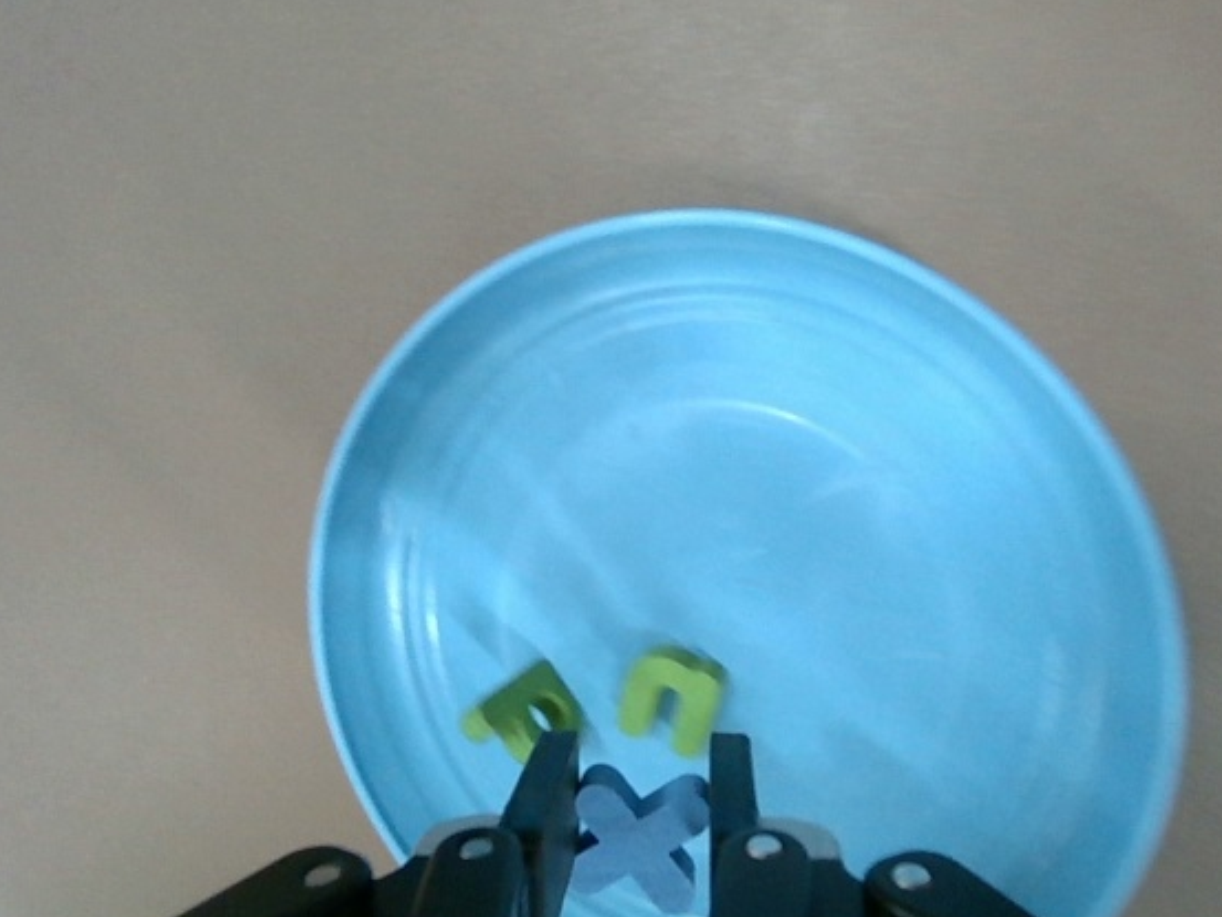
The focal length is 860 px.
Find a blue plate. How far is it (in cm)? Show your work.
Pixel: (865, 504)
Edges: (321, 501), (1178, 610)
Span in pixels = √((1178 - 321)² + (610 - 501)²) = 864 px
True span ≈ 19.1 cm
Distance from the camera = focal length · true span / span in pixels = 860 · 19.1 / 864 = 19.0 cm
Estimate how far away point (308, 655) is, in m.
0.25
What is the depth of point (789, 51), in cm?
18.8
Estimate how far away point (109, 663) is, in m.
0.28
